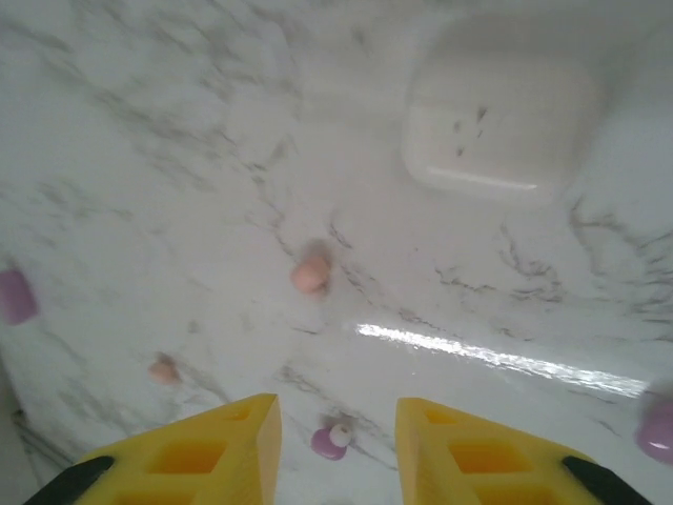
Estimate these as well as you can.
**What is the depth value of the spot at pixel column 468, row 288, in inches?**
6.8 in

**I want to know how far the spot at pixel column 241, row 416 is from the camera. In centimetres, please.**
8.0 cm

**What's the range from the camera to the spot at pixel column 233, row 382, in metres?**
0.287 m

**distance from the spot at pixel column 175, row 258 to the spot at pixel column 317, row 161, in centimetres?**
13.9 cm

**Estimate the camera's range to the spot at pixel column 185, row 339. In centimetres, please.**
30.4 cm

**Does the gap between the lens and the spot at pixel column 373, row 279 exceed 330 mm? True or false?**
false

